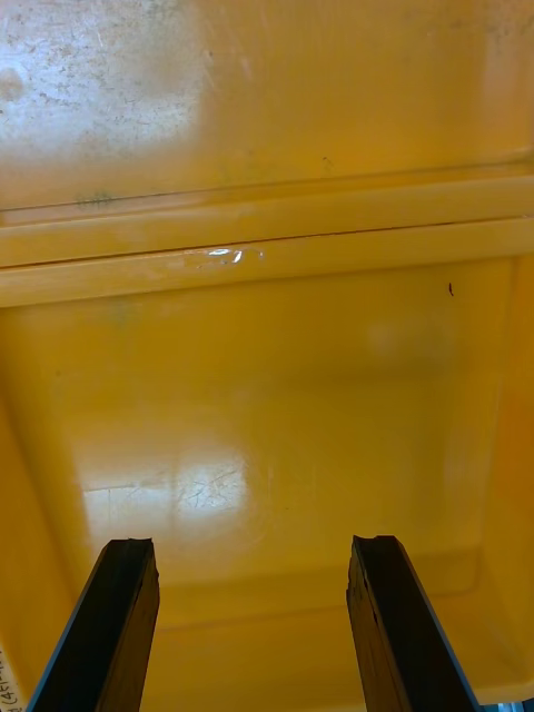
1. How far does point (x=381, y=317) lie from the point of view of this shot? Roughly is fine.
Roughly 25 cm.
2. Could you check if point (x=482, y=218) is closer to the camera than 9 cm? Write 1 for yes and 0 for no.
0
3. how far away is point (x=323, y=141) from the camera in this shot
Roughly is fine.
I'd say 22 cm.
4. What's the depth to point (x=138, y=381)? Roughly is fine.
26 cm.
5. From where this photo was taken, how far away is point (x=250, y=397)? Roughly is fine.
Point (x=250, y=397) sits about 26 cm away.
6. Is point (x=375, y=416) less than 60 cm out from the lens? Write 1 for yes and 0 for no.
1
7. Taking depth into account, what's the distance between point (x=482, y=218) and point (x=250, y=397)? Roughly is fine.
That's roughly 15 cm.
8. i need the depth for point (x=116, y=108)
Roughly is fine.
The depth is 21 cm.
